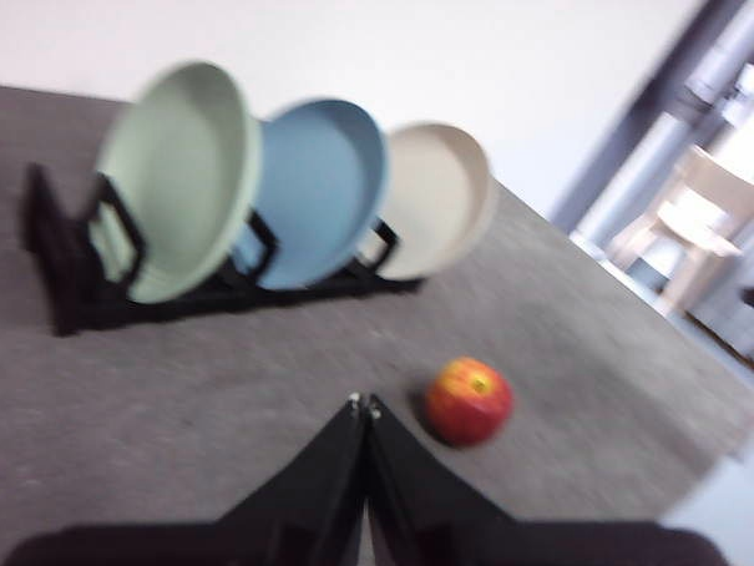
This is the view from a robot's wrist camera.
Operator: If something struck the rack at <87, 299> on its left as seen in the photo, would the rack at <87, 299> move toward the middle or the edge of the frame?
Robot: the middle
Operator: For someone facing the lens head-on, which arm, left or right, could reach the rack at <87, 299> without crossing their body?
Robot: right
